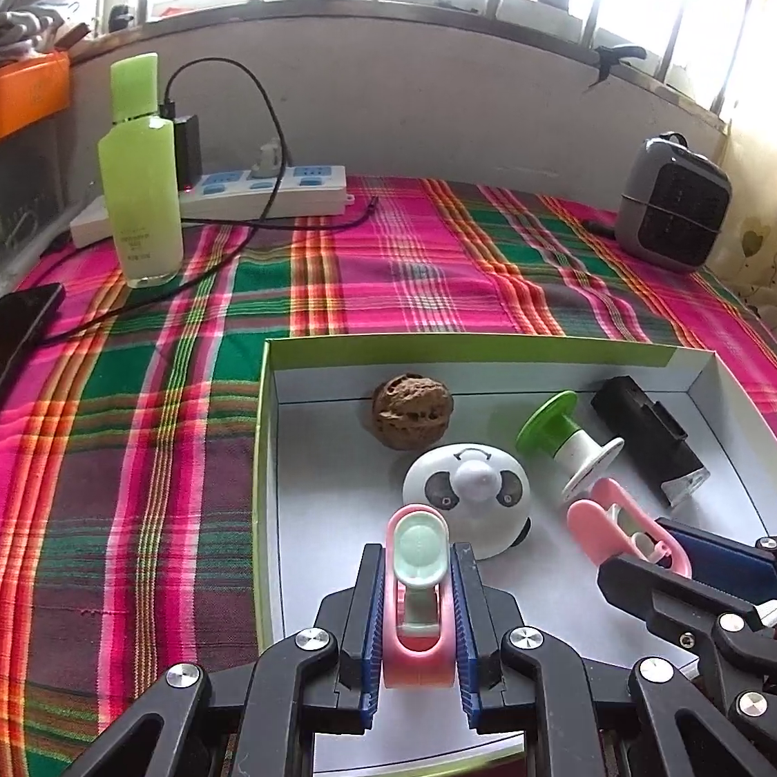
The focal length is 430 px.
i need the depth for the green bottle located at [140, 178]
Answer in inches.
6.6
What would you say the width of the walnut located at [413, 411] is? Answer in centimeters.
3.0
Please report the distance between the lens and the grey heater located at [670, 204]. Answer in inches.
11.9
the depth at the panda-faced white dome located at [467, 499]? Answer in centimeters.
13.7
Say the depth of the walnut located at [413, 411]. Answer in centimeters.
15.2
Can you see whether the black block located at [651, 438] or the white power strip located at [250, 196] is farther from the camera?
white power strip
